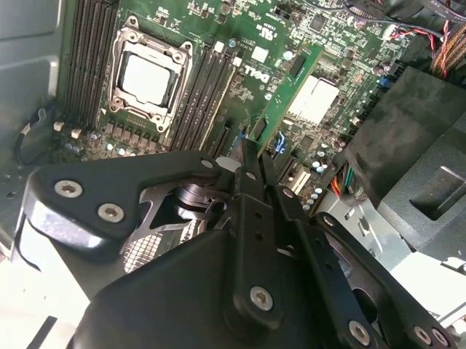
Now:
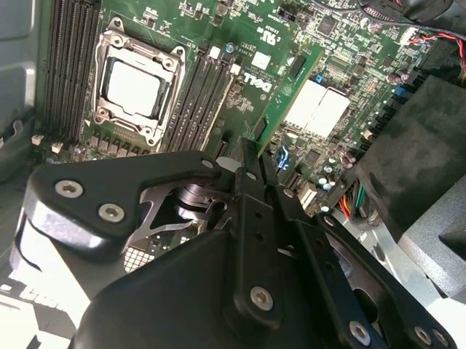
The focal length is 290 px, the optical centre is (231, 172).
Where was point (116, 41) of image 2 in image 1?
[132, 37]
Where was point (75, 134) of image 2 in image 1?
[92, 121]
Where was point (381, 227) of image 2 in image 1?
[366, 201]
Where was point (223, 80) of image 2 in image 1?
[226, 71]
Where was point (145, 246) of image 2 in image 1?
hidden
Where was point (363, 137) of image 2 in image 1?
[352, 123]
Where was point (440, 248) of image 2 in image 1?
[410, 210]
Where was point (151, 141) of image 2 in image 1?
[160, 128]
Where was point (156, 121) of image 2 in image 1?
[166, 109]
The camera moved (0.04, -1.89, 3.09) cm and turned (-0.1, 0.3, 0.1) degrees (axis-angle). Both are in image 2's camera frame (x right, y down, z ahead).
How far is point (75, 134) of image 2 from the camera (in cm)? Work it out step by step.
Match in image 1: (92, 121)
Lens distortion: small
Without the rotation = (92, 121) rotated by (0.1, -0.3, -0.1) degrees = (90, 121)
Shift in x = 90 - 75 = 15 px
Pixels from centre = 90 - 231 = -141 px
Depth = (focal length * move right - pixels from centre * move ahead) / shift = (290 * 0.04 - (-141) * 3.09) / 15 = (11.6 - (-435.69)) / 15 = 447.29 / 15 = 29.8 cm
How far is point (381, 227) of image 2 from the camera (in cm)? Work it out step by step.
Match in image 1: (366, 201)
Lens distortion: small
Without the rotation = (366, 201) rotated by (0.1, -0.3, -0.1) degrees = (364, 200)
Shift in y = 200 - 227 = -27 px
Pixels from centre = 200 - 172 = 28 px
Depth = (focal length * move down - pixels from centre * move ahead) / shift = (290 * (-1.89) - 28 * 3.09) / (-27) = (-548.1 - 86.52) / (-27) = -634.62 / (-27) = 23.5 cm
